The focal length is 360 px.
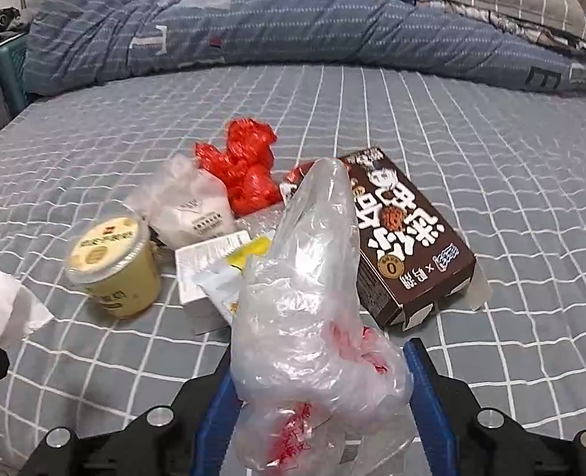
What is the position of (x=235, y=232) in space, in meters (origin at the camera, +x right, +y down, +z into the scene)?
(-0.055, -0.006, 0.341)

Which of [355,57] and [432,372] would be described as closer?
[432,372]

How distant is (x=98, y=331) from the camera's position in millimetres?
291

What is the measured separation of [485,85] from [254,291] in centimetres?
97.3

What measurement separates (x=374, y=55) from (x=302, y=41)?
0.612 ft

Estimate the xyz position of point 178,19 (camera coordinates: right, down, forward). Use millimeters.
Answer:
(-324, -598, 822)

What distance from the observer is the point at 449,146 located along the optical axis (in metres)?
0.527

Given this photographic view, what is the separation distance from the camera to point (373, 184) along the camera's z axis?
31.6 centimetres

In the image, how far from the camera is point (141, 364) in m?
0.264

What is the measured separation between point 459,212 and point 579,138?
19.88 inches

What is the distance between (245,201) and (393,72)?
67.8 centimetres

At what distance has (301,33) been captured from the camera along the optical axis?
0.807 m

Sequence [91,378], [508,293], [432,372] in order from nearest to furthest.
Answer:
[432,372] → [91,378] → [508,293]

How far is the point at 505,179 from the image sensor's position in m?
0.442

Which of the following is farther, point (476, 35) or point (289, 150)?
point (476, 35)

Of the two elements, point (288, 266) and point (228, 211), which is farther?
point (228, 211)

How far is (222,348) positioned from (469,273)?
0.215 meters

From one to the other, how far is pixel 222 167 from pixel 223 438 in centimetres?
34.5

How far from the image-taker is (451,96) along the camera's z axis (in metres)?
0.722

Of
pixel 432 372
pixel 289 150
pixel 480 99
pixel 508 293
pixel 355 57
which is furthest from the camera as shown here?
pixel 355 57

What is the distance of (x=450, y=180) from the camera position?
1.451 feet

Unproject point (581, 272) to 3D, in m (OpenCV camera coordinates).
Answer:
(0.320, 0.034, 0.307)

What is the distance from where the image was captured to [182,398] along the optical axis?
82 mm
